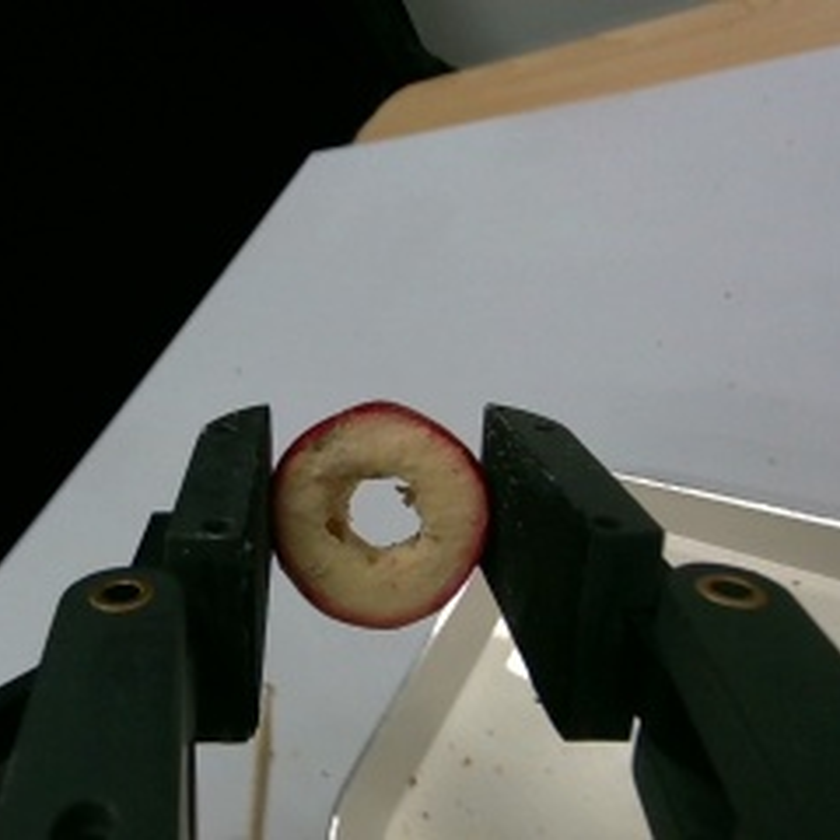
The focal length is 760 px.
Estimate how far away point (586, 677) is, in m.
0.073
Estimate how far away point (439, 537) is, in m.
0.081
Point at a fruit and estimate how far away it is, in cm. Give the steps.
Pixel: (376, 586)
Endpoints: (301, 591), (454, 438)
Apparent size = sqrt((454 - 301)^2 + (591 - 438)^2) = 216 px
True size ≈ 2.3 cm
Depth = focal length * true size / apparent size = 760 * 2.3 / 216 = 8.1 cm
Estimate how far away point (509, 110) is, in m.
0.471
